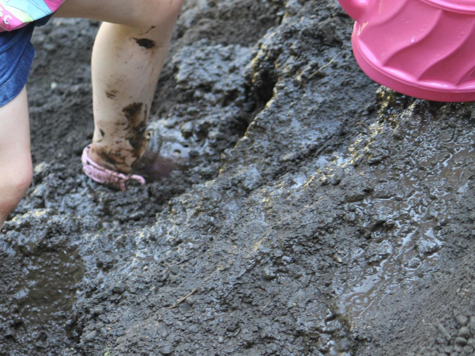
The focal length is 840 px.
| the muddy sandal near 106,173 distance from lens | 106.7 centimetres |
